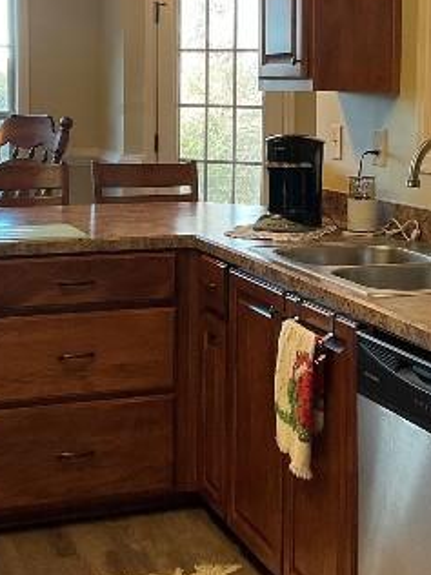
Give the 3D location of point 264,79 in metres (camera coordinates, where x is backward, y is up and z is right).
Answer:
(-3.76, 0.70, 0.16)

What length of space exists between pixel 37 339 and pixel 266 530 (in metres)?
0.85

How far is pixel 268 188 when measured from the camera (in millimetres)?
3726

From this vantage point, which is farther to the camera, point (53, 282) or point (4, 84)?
point (4, 84)

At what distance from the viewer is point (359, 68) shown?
11.3 feet

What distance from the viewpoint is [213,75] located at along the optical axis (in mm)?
6322

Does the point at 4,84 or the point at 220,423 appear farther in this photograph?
the point at 4,84

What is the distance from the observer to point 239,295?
3.10 metres

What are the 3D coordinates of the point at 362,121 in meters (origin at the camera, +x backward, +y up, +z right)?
(-3.74, 0.56, 0.49)

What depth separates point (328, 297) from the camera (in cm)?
251

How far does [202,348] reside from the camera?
3.42 metres

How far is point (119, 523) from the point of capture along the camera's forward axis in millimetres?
3497

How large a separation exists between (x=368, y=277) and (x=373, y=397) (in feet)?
2.28

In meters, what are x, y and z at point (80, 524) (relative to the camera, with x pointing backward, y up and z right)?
(-3.49, -0.70, -0.40)

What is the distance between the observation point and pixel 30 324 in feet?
10.8

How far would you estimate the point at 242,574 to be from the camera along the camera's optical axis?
314 cm

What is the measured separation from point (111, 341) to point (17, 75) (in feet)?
12.9

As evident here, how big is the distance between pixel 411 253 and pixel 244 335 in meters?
0.54

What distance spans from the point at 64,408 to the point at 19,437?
150mm

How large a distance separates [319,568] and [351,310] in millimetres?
669
